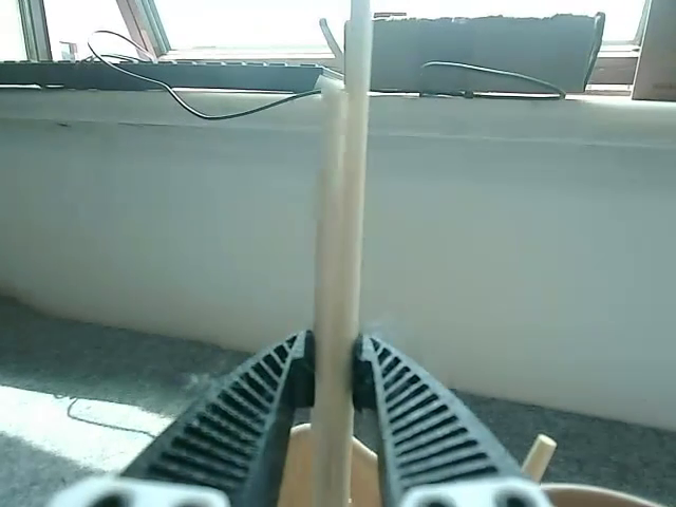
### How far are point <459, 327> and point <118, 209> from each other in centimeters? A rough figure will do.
about 49 centimetres

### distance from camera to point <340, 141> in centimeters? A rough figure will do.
about 12 centimetres

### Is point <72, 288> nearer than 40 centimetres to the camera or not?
no

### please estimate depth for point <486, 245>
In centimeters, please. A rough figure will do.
about 54 centimetres

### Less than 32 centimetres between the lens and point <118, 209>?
no

